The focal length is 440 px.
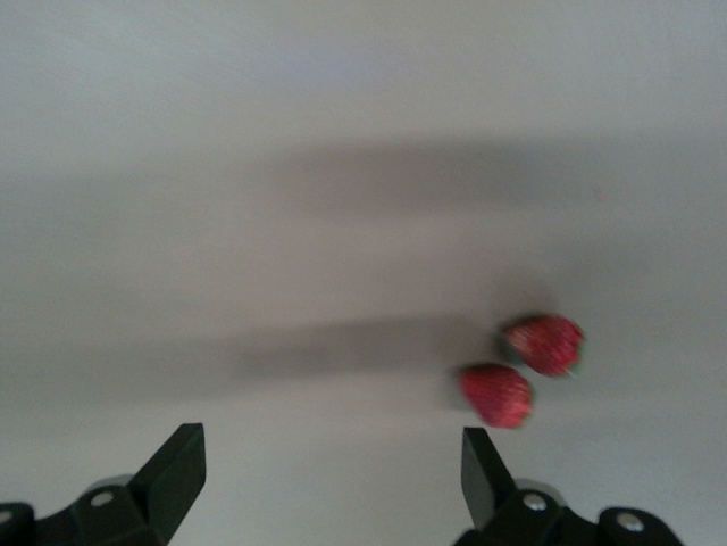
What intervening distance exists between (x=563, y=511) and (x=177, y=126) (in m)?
0.195

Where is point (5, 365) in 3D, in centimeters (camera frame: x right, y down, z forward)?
(-18.6, 4.7, 22.4)

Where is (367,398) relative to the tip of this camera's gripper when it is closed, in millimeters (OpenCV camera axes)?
(11, 9, 82)

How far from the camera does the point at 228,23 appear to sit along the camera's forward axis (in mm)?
176

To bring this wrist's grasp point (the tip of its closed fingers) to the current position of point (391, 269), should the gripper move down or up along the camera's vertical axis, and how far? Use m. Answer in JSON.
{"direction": "up", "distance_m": 0.063}

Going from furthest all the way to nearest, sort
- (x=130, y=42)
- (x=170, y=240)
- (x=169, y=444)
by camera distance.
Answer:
(x=170, y=240), (x=130, y=42), (x=169, y=444)

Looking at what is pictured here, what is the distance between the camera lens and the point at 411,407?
0.250 meters

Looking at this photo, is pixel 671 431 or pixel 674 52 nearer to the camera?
pixel 674 52

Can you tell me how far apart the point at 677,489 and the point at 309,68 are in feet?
1.109

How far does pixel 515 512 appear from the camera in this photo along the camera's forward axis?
10.1 cm

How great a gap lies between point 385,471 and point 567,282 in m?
0.152

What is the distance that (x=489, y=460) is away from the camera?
0.123 meters

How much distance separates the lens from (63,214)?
0.199 m

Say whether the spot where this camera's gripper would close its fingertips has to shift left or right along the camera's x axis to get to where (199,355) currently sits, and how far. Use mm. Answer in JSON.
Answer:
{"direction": "left", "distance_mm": 77}

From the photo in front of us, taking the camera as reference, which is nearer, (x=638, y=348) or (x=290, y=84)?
(x=290, y=84)

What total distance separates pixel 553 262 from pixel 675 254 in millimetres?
64

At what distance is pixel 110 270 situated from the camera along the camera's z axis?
0.688 ft

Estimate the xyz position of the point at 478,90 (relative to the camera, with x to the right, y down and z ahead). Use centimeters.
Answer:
(4.9, -8.0, 19.1)

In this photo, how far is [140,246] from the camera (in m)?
0.207

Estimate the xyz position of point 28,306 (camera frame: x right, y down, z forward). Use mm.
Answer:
(-166, 16, 214)

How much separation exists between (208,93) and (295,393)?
0.508 feet

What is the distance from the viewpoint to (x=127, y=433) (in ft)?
0.800

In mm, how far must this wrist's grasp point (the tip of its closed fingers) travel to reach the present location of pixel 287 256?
89

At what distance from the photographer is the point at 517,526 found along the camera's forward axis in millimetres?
96

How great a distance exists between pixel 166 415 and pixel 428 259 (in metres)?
0.167

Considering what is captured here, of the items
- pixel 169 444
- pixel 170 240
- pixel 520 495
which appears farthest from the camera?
pixel 170 240

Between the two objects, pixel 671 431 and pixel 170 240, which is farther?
pixel 671 431
